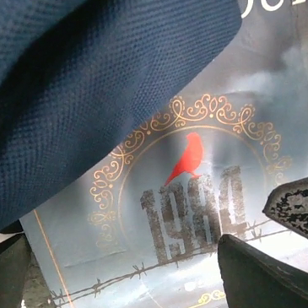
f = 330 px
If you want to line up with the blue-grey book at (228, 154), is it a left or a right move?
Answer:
right
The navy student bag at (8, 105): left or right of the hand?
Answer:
left
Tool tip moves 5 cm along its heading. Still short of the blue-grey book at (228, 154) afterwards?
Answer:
no
